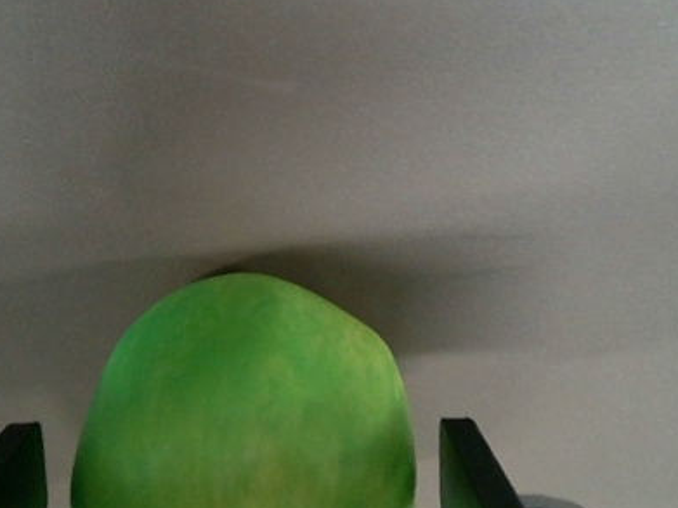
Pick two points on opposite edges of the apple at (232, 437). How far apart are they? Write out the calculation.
True size ~ 7.0 cm
Edge pixels: (82, 437), (411, 437)
Apparent size = 411 - 82 = 329 px
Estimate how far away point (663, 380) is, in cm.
19.0
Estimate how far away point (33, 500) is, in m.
0.142
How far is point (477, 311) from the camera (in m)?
0.177
